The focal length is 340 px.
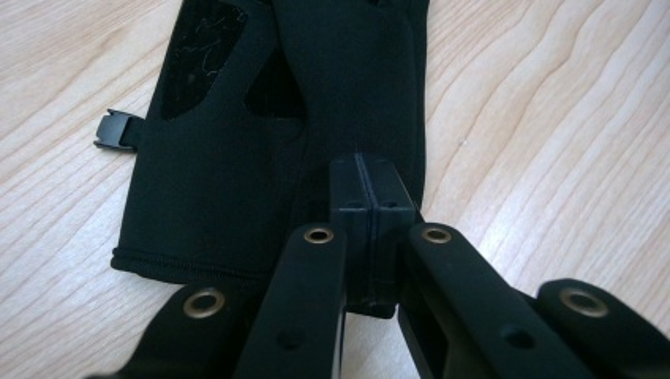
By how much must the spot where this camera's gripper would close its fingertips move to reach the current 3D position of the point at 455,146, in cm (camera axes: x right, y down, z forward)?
(3.7, -1.9, 2.1)

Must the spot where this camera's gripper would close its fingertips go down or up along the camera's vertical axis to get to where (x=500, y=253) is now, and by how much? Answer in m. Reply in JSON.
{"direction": "down", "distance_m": 0.021}

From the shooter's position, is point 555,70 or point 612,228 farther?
point 555,70

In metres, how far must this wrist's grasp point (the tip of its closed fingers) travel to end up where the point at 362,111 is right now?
0.029

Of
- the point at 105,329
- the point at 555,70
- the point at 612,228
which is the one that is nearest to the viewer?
the point at 105,329

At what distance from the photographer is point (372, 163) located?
10.5cm

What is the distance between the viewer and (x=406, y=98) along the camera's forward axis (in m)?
0.121

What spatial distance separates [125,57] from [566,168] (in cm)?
17.6

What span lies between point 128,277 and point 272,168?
5.4 cm

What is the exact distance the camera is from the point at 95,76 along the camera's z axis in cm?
12.4

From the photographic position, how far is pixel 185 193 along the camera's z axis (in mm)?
97

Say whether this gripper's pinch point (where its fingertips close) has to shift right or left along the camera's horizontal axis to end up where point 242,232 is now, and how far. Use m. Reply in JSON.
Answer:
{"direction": "left", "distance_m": 0.037}

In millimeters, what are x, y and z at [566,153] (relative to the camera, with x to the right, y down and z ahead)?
(94, -15, 138)

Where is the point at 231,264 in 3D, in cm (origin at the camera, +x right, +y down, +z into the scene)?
(-2.9, 2.1, 9.7)

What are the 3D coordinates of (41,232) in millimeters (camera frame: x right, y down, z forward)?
(-90, 13, 105)

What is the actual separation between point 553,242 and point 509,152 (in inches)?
1.47

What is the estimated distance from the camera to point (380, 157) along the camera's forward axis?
112 millimetres

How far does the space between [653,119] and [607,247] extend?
70 millimetres

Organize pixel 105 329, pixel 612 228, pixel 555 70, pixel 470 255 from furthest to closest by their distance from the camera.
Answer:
1. pixel 555 70
2. pixel 612 228
3. pixel 105 329
4. pixel 470 255

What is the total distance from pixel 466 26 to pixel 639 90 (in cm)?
8.4

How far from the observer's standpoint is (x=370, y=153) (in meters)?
0.114

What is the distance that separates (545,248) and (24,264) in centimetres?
17.0

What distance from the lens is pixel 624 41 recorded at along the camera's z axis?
164mm

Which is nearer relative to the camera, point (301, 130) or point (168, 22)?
point (301, 130)

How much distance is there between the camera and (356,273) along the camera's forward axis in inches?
3.37

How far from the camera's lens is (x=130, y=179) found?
10.9cm
